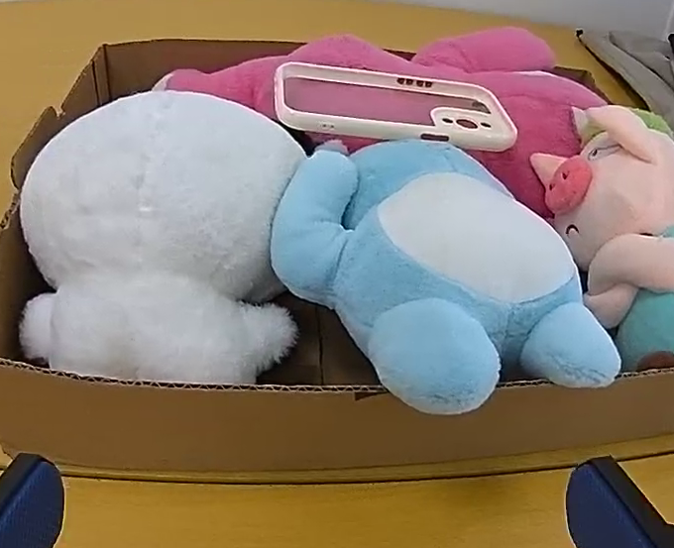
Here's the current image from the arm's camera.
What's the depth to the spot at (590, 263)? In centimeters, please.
About 33 centimeters from the camera.
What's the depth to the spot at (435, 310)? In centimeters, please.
About 24 centimeters from the camera.
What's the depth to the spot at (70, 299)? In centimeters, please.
About 27 centimeters from the camera.
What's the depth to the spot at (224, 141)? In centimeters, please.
About 28 centimeters from the camera.
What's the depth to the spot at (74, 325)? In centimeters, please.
About 27 centimeters from the camera.
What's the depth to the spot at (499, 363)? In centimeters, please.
About 24 centimeters from the camera.
